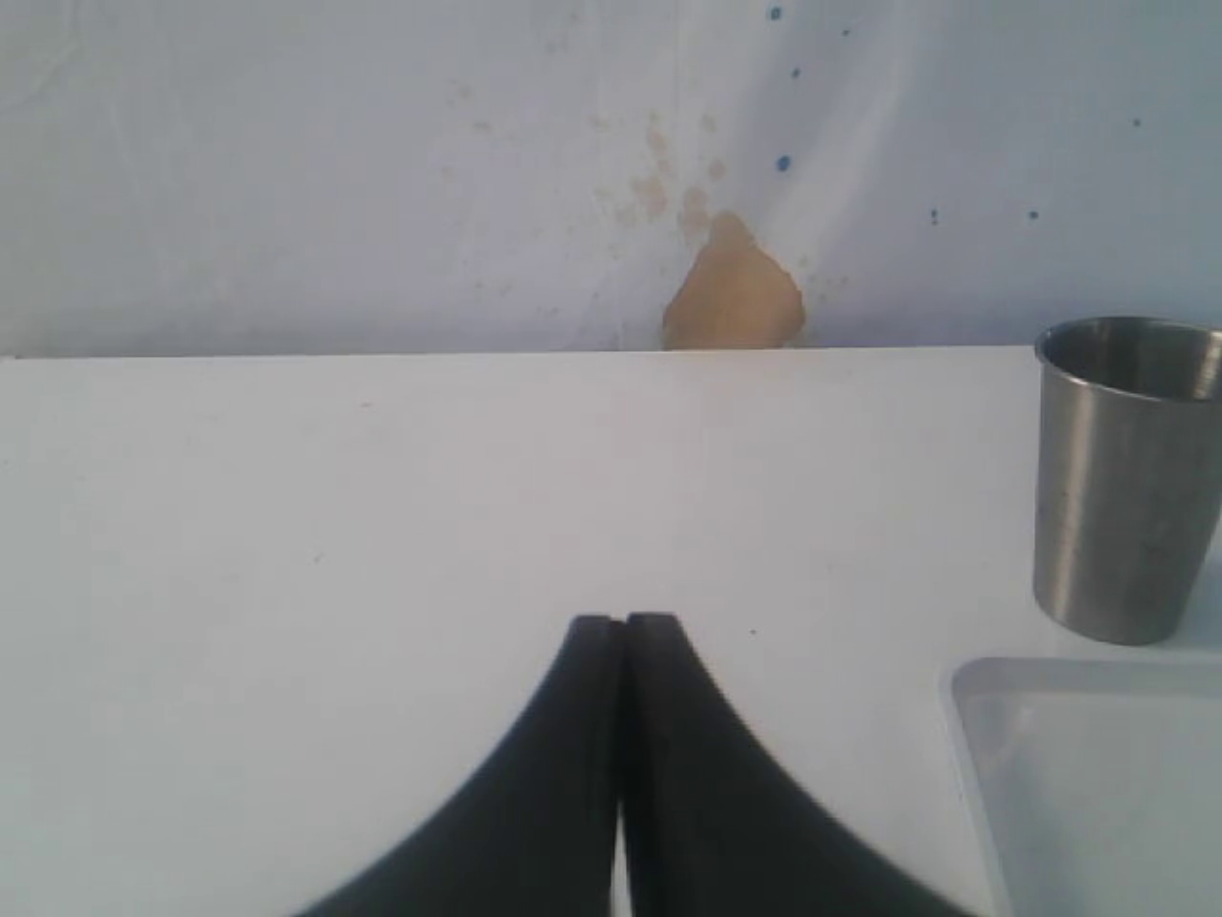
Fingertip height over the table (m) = 0.19
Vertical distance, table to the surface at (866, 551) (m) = 0.00
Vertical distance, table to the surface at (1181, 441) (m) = 0.11
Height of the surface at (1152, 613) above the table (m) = 0.02
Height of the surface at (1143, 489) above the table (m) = 0.08
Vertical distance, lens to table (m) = 0.27
